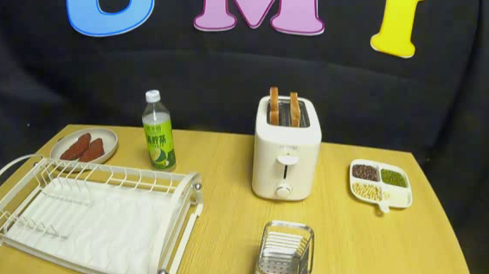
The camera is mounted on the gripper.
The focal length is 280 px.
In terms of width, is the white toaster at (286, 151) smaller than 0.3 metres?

yep

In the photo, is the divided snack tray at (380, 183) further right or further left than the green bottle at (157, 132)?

right

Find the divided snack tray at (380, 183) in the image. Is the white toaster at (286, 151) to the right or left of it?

left

